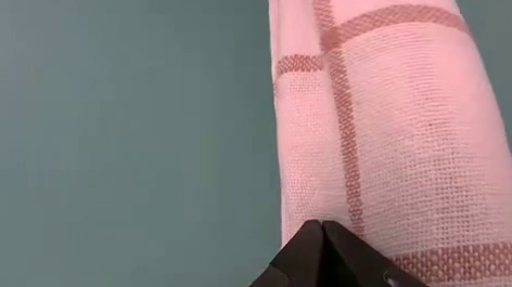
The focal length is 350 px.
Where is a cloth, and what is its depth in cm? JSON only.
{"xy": [396, 162], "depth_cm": 9.7}
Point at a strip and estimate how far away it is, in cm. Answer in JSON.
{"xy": [465, 262], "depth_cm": 8.8}
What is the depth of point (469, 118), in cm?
9.6
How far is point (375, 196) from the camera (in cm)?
9.8
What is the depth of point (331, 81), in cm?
11.0
